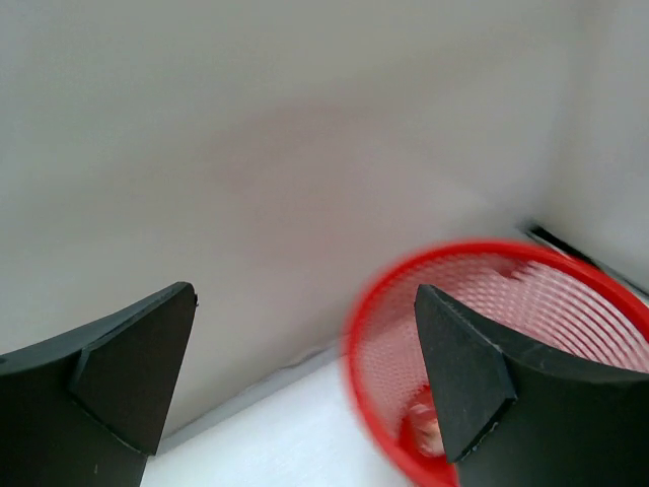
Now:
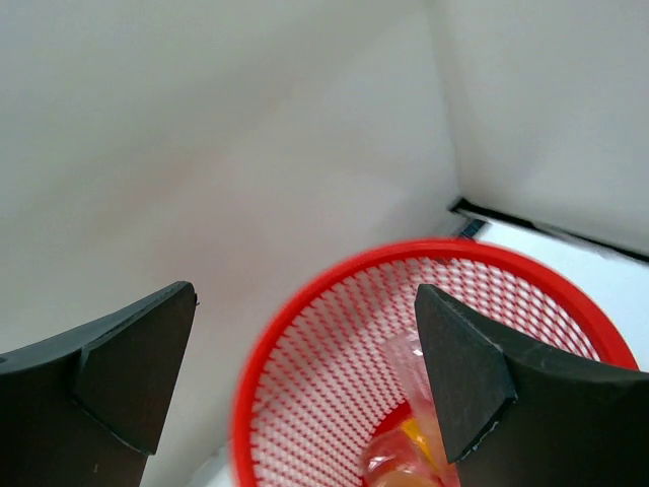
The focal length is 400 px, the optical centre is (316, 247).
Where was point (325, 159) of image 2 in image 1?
[440, 151]
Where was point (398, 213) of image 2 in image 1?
[476, 216]
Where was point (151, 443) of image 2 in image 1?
on the gripper
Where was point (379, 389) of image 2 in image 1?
hidden
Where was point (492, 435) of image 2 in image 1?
on the gripper
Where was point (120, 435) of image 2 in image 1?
on the gripper
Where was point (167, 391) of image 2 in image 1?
on the gripper
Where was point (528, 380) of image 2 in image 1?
on the gripper
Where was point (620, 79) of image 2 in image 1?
out of view
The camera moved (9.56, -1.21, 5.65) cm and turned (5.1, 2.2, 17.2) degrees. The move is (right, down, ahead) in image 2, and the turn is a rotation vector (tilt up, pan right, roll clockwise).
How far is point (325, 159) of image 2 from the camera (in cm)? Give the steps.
Match in image 1: (440, 151)
Lens distortion: small
Corrected for the turn = (440, 151) rotated by (-5.1, -2.2, -17.2) degrees = (394, 159)
Shift in x = 394 - 325 = 69 px
Pixels from centre = 394 - 316 = 78 px
Depth = (focal length * move right - pixels from centre * move ahead) / shift = (400 * 9.56 - 78 * 5.65) / 69 = (3824 - 440.7) / 69 = 3383.3 / 69 = 49.0 cm
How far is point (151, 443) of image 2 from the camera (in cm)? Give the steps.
Match in image 1: it moves with the camera, so can't triangulate
Estimated depth ~ 11.4 cm
